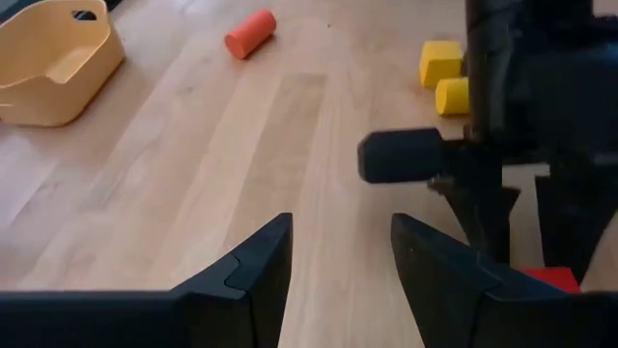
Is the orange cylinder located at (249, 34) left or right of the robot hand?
left
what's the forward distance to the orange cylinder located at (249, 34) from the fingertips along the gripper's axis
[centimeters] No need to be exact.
about 28 cm
